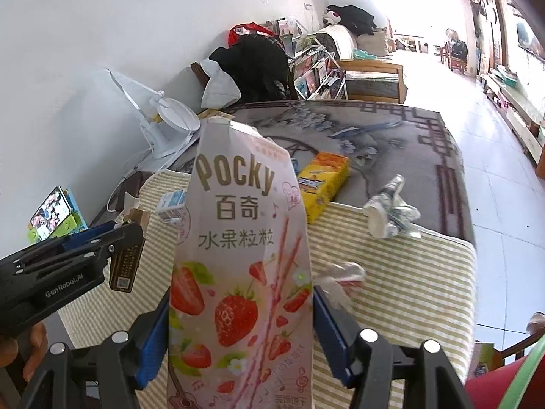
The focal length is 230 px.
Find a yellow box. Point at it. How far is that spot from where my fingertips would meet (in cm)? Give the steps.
Where the fingertips would meet: pixel (246, 294), depth ≈ 12.9 cm
Yellow box: pixel (325, 174), depth ≈ 34.4 cm
Ahead = object depth − fingertip depth = 34.4 − 12.9 = 21.5 cm
Right of the fingertips ≈ 12.5 cm
Down from the fingertips ≈ -12.3 cm
Straight-line distance = √(ahead² + right² + down²) = √(21.5² + 12.5² + (-12.3)²) = 27.7 cm
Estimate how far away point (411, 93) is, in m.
1.849
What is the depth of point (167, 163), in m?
0.633
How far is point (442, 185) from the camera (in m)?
0.291
